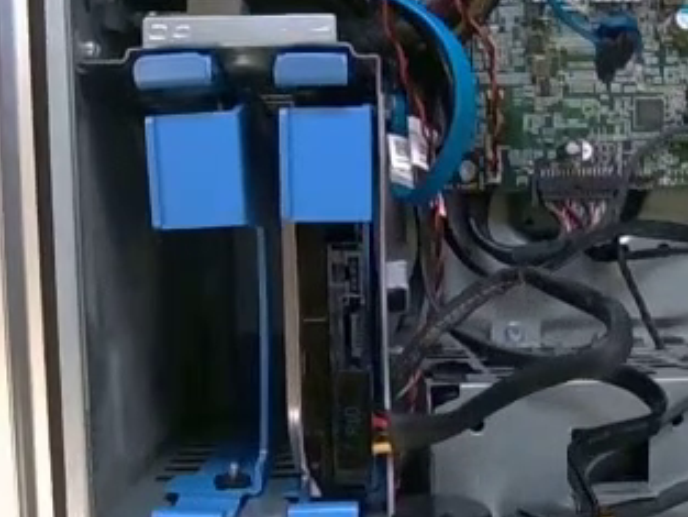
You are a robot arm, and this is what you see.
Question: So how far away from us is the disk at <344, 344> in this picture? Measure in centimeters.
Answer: Around 20.8 cm.

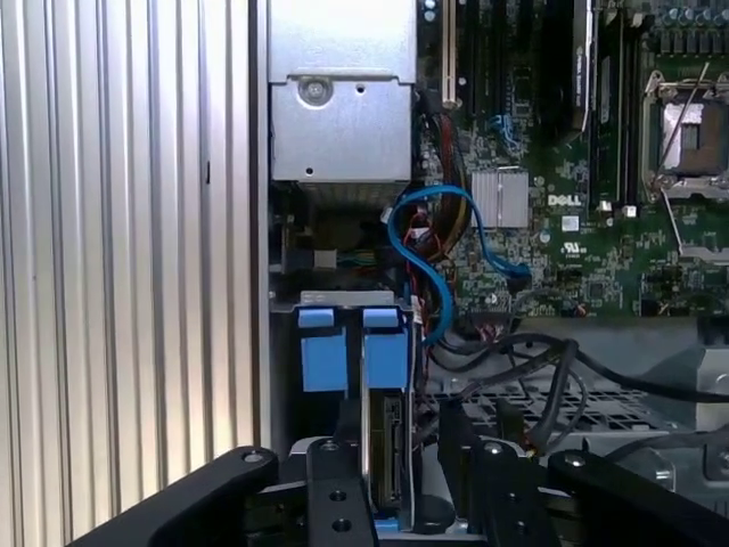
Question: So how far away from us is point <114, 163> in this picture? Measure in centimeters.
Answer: Around 35.6 cm.

